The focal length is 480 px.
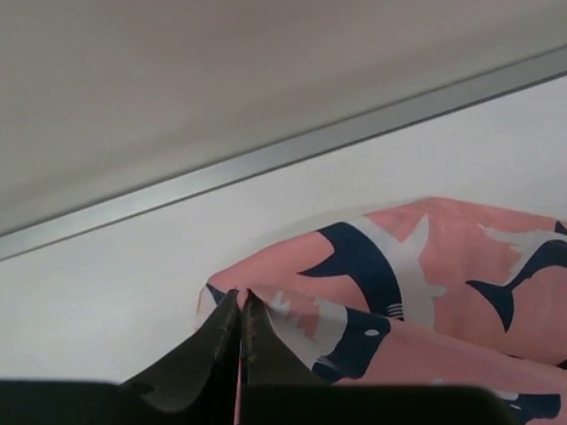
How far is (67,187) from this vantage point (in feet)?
1.251

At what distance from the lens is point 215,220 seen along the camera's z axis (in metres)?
0.394

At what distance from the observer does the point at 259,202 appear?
396 mm

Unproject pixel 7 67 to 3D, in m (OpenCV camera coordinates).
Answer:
(-0.152, -0.080, 0.259)

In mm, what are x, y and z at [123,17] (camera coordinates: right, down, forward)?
(-85, -103, 256)

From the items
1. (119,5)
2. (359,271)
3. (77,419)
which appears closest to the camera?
(77,419)

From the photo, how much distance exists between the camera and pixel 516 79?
422mm

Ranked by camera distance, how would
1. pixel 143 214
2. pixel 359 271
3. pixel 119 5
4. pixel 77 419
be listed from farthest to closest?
pixel 143 214
pixel 359 271
pixel 119 5
pixel 77 419

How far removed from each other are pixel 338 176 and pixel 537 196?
15.3 cm

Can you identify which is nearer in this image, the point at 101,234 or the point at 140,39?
the point at 140,39

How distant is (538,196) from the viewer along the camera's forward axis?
14.89 inches

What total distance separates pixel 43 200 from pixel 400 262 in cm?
28.6

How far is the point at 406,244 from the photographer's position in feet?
1.121

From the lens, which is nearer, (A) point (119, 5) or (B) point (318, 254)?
(A) point (119, 5)

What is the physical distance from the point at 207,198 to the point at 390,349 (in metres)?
0.191

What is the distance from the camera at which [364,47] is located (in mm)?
348

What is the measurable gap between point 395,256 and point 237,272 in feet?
0.368

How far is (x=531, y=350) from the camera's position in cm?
32.4

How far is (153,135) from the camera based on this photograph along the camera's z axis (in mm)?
359

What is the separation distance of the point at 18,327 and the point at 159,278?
12.3cm

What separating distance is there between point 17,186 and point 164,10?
0.630 ft

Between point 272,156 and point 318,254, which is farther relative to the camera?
point 272,156

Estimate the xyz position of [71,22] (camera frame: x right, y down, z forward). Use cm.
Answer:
(-11.0, -9.8, 24.8)
